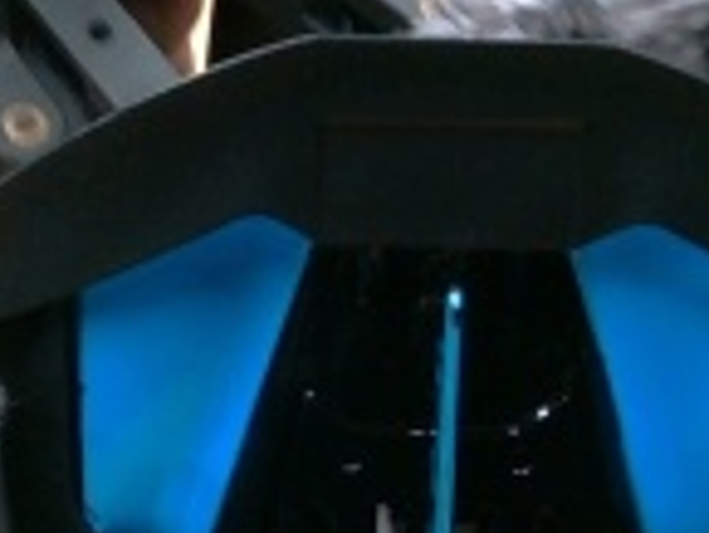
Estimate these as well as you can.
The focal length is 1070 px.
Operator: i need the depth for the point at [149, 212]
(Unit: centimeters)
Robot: 6.7 cm.
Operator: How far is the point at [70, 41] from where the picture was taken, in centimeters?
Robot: 13.1 cm.
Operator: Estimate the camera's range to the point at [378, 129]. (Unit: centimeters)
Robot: 6.5 cm.
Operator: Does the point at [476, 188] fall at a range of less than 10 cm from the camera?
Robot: Yes.
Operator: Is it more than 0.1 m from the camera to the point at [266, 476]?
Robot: No.
